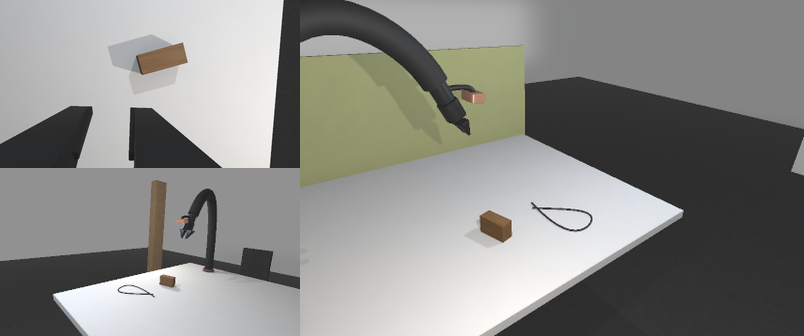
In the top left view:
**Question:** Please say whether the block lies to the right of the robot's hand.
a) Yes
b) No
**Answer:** a) Yes

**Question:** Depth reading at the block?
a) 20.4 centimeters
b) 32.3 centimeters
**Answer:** b) 32.3 centimeters

